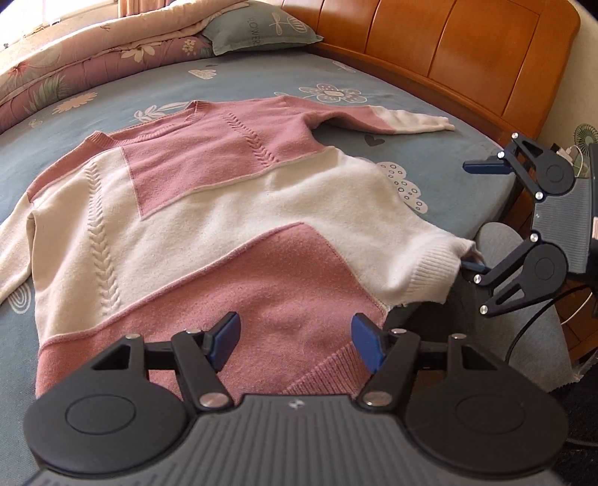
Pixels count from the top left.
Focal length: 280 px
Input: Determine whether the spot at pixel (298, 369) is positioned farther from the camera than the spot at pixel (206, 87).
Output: No
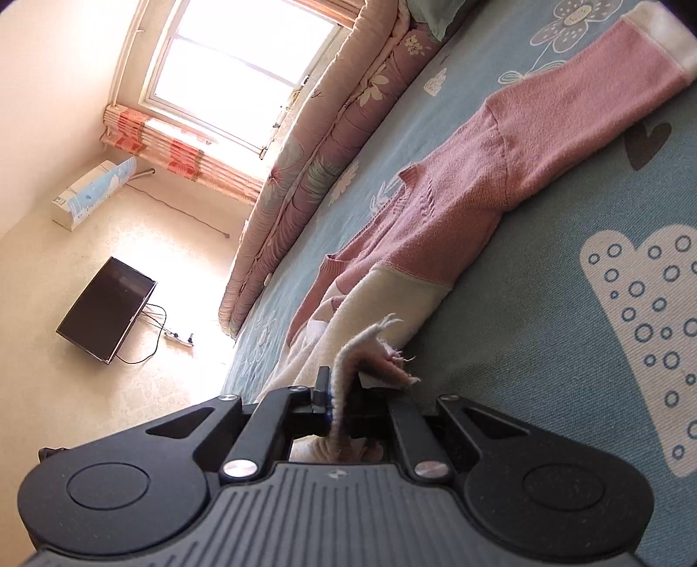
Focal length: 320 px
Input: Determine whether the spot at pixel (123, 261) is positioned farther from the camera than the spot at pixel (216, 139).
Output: No
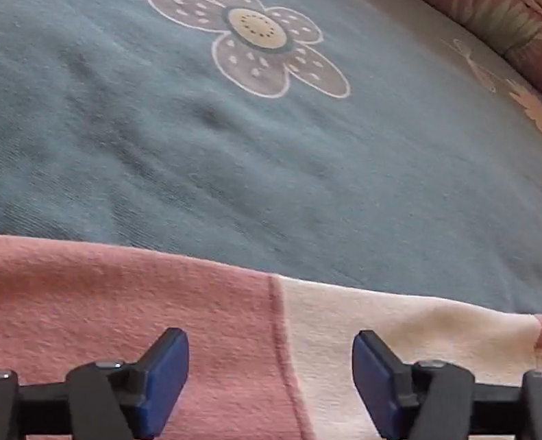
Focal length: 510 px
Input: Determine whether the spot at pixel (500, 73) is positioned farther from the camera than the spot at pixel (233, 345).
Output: Yes
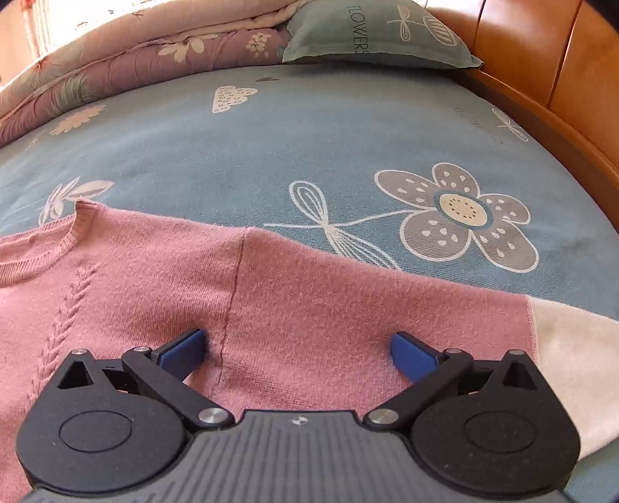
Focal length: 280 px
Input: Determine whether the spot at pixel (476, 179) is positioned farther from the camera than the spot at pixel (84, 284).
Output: Yes
